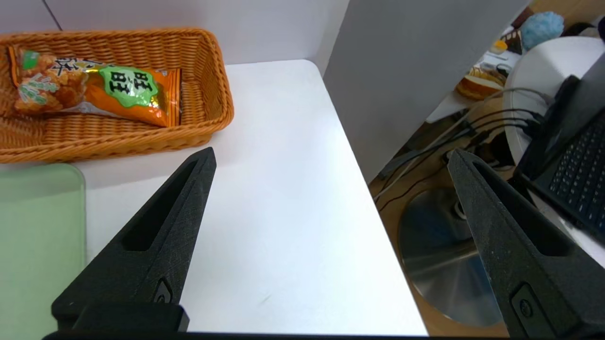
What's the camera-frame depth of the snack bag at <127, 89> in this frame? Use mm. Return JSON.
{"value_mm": 424}
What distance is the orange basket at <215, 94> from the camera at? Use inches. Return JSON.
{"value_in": 17.8}
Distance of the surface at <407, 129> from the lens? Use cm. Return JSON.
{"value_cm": 92.5}
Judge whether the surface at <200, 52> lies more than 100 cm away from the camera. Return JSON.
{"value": false}
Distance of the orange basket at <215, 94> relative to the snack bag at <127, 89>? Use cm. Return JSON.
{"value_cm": 11.8}
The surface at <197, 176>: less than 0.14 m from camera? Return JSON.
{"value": true}
